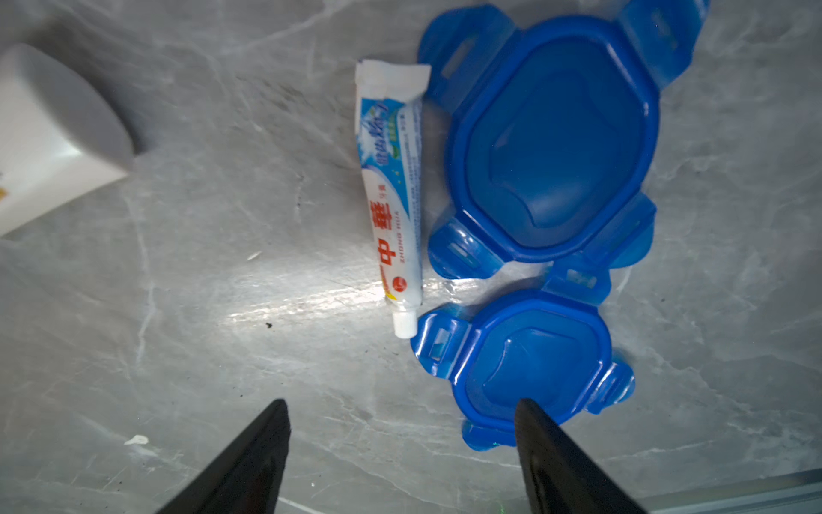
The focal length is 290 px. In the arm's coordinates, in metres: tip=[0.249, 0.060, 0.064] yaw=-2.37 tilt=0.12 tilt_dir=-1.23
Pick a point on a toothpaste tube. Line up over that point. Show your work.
Toothpaste tube: at (394, 196)
Where the gripper would land: (399, 339)
Offset right in the image ≈ -0.002 m
Offset up in the image ≈ 0.061 m
Image right, in the arm's axes = (cos(yaw), sin(yaw)) = (cos(-2.37), sin(-2.37)) = (-0.717, -0.697)
Image up, in the arm's axes = (-sin(yaw), cos(yaw)) = (0.697, -0.717)
Move = offset right × image right + offset up × image up = -0.002 × (-0.717, -0.697) + 0.061 × (0.697, -0.717) = (0.044, -0.042) m
Target = tip + move = (0.249, 0.060) + (0.044, -0.042) = (0.293, 0.018) m
Distance to move = √(0.044² + (-0.042)²) = 0.061 m
Lined up to begin with (within 0.02 m)? 0.061 ≥ 0.02, so no
